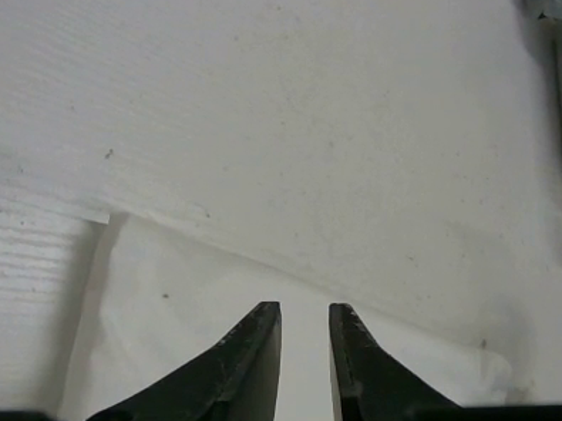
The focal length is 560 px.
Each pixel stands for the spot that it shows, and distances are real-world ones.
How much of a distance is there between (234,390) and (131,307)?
0.164 m

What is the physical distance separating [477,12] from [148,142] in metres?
0.408

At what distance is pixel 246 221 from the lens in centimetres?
29.1

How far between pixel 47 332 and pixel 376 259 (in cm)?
21.1

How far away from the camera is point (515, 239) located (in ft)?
1.682

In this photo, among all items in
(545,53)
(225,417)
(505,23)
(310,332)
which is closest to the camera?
(225,417)

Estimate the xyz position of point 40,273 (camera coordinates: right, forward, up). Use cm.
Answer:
(-9.1, 21.6, -2.4)

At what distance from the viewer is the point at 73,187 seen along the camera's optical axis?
0.232 metres

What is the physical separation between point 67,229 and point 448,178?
0.311 metres

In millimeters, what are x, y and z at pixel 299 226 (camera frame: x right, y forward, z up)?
(11, 317, -10)

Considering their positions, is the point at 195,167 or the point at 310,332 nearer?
the point at 195,167

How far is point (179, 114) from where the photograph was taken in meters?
0.275

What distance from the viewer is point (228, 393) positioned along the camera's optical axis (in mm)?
84

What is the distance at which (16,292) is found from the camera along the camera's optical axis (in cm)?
20.9

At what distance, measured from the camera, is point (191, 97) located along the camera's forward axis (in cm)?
28.2

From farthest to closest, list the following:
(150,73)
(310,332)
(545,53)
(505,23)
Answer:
(545,53)
(505,23)
(310,332)
(150,73)

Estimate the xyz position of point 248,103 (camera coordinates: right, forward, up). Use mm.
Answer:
(-17, 307, 58)

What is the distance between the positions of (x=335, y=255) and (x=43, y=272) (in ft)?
0.557

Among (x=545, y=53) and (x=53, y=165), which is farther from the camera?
(x=545, y=53)

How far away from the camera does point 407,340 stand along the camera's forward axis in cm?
36.8

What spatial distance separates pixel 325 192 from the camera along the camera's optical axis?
337 mm

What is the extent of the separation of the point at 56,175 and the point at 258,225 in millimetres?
105

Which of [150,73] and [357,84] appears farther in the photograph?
[357,84]
